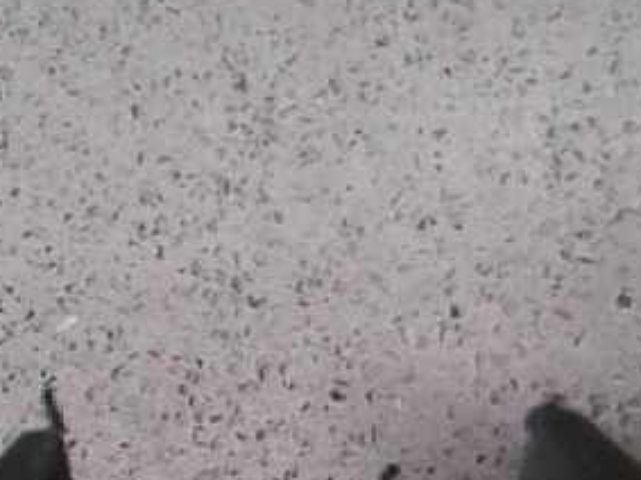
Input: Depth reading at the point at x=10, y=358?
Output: The distance from the camera to the point at x=10, y=358 is 9.3 inches.
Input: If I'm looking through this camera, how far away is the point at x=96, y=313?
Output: The point at x=96, y=313 is at a depth of 9.2 inches.
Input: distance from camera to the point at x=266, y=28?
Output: The distance between the lens and the point at x=266, y=28 is 9.6 inches.
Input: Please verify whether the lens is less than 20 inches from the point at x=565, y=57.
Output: yes
